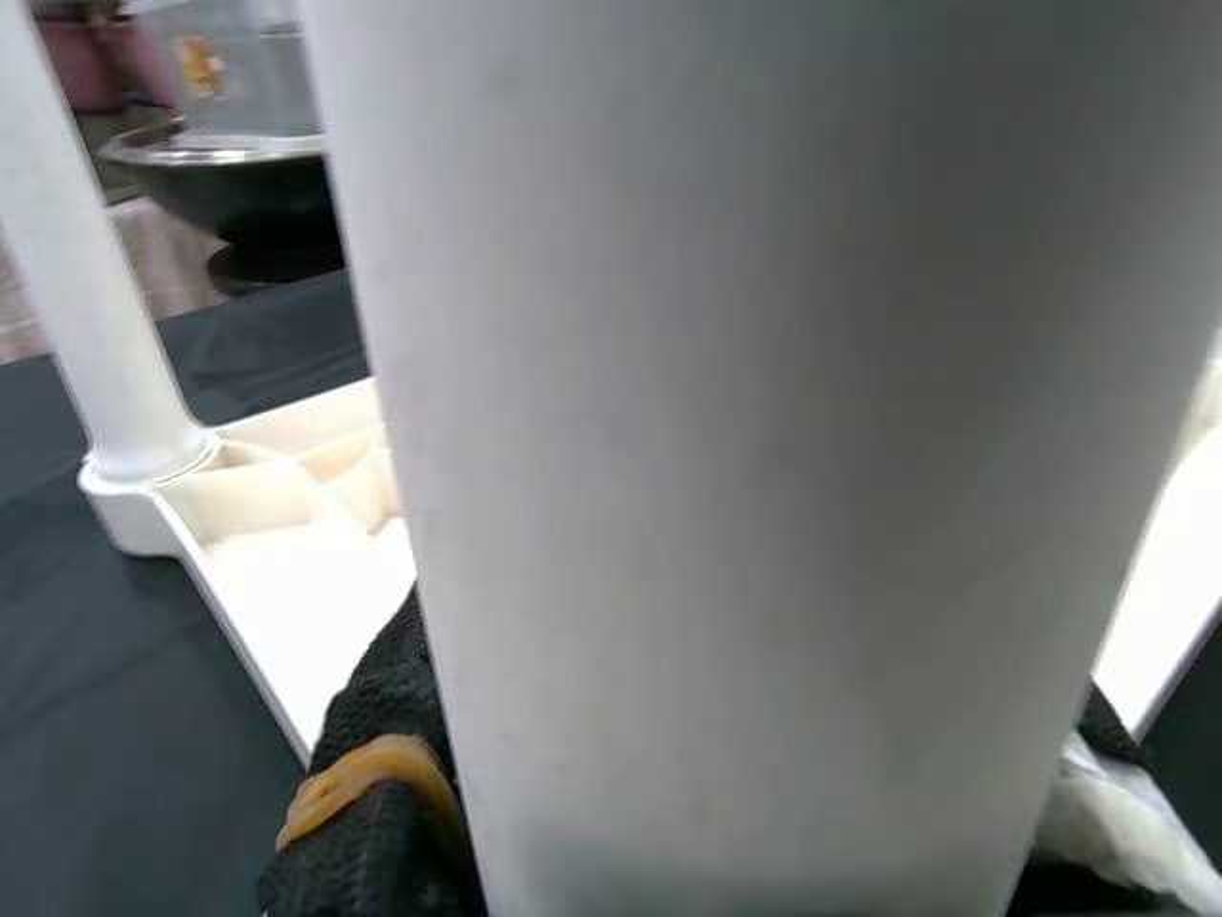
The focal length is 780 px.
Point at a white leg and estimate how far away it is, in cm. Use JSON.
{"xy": [791, 319], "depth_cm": 4.6}
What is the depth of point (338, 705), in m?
0.062
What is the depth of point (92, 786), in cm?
18.5
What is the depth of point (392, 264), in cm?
5.4
